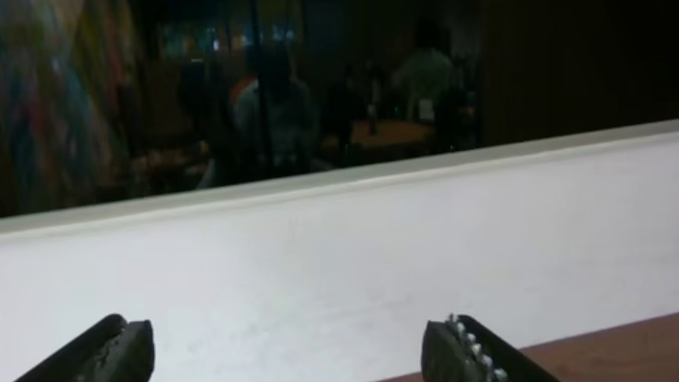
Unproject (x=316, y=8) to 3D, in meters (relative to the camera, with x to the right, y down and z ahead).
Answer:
(-0.037, -0.284, 0.735)

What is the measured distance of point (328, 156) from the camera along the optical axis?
2.625 feet

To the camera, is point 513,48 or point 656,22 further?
point 656,22

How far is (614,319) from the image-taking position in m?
1.002

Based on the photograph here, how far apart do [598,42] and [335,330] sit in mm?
686

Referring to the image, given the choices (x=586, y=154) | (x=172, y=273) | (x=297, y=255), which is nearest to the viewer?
(x=172, y=273)

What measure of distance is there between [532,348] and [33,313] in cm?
86.8

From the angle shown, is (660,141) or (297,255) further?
(660,141)

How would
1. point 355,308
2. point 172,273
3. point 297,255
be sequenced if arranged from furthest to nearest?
point 355,308
point 297,255
point 172,273

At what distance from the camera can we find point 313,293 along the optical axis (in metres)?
0.803

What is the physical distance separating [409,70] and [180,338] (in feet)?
1.881

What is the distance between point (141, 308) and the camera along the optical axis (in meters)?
0.729

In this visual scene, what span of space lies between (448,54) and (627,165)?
39.7 cm

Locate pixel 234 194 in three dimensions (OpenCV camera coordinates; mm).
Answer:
(-166, 6, 748)

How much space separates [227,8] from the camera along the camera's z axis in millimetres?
697

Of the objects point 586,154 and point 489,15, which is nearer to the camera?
point 489,15

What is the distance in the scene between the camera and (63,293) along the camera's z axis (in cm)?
69.2

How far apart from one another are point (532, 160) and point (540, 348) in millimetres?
361

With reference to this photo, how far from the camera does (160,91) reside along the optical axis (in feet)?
2.294

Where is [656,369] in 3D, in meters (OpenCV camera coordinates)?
(0.536, 0.304, 0.887)

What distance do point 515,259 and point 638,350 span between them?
0.284 m

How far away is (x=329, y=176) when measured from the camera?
793mm

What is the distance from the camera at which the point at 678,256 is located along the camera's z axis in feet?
3.308
